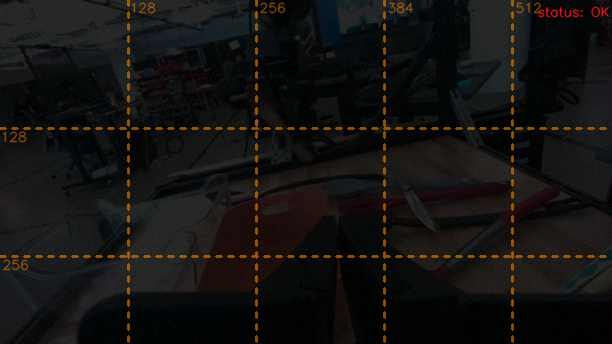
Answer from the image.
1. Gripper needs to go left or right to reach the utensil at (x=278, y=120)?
left
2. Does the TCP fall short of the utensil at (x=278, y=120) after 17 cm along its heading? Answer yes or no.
yes
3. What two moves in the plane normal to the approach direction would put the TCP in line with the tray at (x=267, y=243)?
6.8 cm to the left, 17.8 cm down
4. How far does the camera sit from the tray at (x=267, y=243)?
about 42.5 cm
